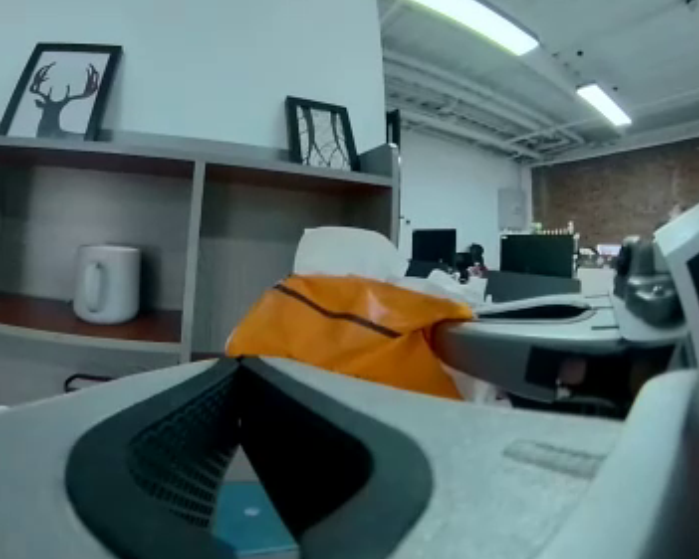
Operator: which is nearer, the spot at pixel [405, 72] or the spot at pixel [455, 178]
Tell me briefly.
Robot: Going with the spot at pixel [405, 72].
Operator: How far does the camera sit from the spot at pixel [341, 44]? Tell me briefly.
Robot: The spot at pixel [341, 44] sits about 0.47 meters away.
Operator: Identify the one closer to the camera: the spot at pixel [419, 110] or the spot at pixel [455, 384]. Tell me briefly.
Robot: The spot at pixel [455, 384], I think.
